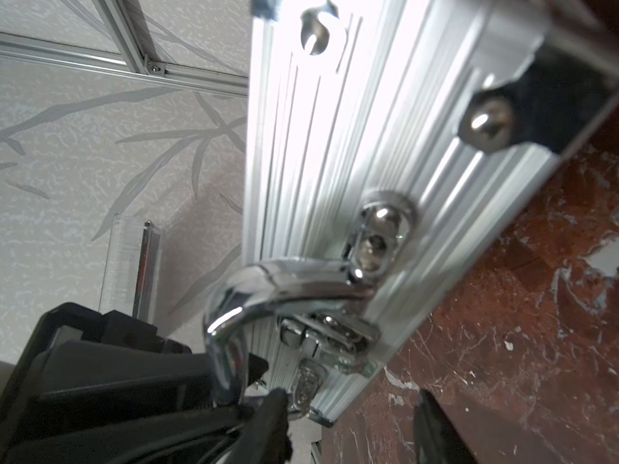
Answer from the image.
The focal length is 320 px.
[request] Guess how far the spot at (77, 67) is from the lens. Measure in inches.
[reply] 26.9
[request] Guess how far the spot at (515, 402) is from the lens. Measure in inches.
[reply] 7.0
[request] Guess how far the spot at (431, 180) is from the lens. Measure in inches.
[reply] 2.5
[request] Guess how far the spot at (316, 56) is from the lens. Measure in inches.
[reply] 2.4
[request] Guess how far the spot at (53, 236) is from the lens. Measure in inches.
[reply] 25.9
